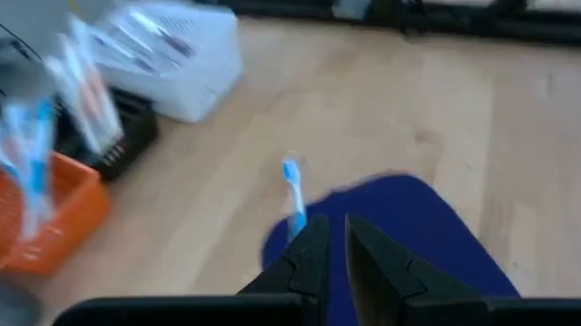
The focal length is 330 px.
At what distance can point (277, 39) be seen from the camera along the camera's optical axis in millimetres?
561

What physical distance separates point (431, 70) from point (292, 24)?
0.857 ft

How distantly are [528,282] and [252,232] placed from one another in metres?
0.247

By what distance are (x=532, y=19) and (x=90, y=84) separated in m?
0.609

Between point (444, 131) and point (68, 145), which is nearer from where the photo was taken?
point (444, 131)

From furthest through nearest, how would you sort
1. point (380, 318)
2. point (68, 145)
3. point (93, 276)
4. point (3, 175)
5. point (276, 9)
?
point (276, 9) → point (68, 145) → point (3, 175) → point (93, 276) → point (380, 318)

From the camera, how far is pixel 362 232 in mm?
88

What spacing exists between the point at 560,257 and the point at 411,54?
1.064ft

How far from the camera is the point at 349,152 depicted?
38.2 cm

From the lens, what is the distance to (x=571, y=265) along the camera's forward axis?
0.268 metres

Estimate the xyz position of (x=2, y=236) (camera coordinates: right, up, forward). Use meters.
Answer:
(-0.320, -0.082, 0.376)

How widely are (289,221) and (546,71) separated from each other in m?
0.392

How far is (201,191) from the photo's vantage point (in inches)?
14.87

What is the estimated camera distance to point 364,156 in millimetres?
375

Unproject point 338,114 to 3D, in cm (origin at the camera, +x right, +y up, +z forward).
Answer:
(6.1, 6.2, 42.5)

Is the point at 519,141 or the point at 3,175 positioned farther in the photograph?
the point at 3,175

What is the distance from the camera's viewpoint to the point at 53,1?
10.176 ft

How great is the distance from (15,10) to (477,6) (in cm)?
391.7

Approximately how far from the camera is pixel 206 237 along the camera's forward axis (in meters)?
0.338

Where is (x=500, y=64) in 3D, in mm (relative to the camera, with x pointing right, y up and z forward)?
(288, 136, 443)

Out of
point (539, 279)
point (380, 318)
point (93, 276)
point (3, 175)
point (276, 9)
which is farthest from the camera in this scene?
point (276, 9)

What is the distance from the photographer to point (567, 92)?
0.393 meters

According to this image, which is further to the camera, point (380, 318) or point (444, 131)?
point (444, 131)
